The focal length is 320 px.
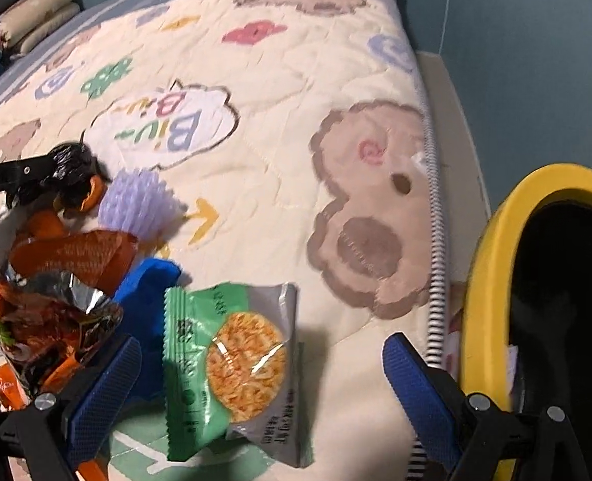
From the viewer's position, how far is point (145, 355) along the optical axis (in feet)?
0.423

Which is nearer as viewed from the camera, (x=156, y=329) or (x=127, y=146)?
(x=156, y=329)

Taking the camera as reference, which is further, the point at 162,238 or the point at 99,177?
the point at 99,177

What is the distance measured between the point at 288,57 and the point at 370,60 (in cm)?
8.9

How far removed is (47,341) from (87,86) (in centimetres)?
45.0

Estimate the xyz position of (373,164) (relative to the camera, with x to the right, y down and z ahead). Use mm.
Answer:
(54, -52, 209)

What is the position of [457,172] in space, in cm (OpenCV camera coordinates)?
(51.4, -21.5, 88.5)

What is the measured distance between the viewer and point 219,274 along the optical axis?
6.85 inches

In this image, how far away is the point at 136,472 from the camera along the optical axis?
112 millimetres

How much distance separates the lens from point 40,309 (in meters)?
0.081

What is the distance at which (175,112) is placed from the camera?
0.272 meters

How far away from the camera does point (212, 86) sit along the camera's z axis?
28.8cm

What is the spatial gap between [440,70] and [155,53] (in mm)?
1349

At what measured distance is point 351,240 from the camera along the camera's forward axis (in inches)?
6.94

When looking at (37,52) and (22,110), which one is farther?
(37,52)

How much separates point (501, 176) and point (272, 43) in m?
0.719

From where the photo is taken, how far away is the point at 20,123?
357mm

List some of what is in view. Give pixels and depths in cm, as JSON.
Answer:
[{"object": "orange snack wrapper", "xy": [56, 309], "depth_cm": 8.6}, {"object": "black bag", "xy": [72, 161], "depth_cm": 21.7}, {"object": "green noodle packet", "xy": [236, 366], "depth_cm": 11.0}, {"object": "blue scrap", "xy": [148, 294], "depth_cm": 15.5}, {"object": "yellow-rimmed bin", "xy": [486, 303], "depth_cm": 12.3}]
